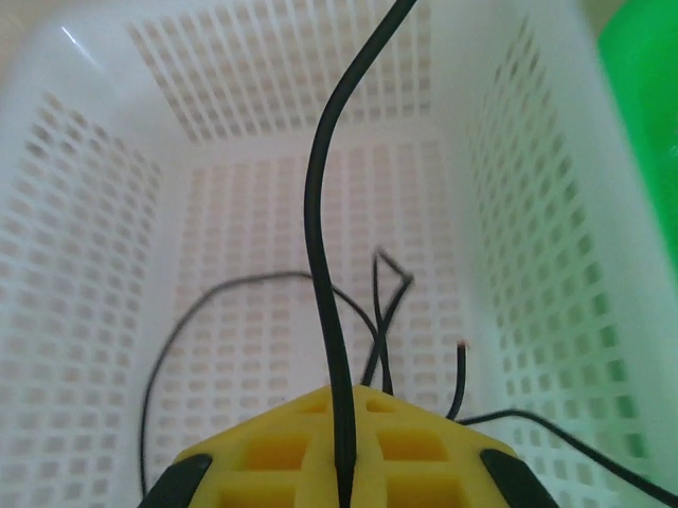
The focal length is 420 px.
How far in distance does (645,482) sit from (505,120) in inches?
5.62

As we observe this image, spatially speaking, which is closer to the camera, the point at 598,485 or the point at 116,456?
the point at 598,485

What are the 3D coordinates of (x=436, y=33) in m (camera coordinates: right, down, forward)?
(0.051, -0.115, 0.216)

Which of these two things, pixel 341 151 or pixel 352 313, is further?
pixel 341 151

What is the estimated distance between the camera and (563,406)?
0.488 ft

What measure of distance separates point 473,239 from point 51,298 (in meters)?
0.215

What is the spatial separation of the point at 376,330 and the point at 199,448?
0.535ft

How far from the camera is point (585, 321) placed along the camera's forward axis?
0.136m

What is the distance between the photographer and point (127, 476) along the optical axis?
0.706 ft

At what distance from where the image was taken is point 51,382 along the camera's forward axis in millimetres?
194

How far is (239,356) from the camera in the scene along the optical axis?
23.3 cm

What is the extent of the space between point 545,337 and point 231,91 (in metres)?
0.218

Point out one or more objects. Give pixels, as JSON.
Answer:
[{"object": "single black cable", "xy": [315, 191]}]

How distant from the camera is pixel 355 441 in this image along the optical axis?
6.6 cm

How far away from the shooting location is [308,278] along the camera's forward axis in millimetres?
243

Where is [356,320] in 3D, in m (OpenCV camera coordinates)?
(0.009, 0.037, 0.228)

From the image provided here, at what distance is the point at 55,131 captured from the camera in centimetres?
21.4

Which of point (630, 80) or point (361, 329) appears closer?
point (630, 80)
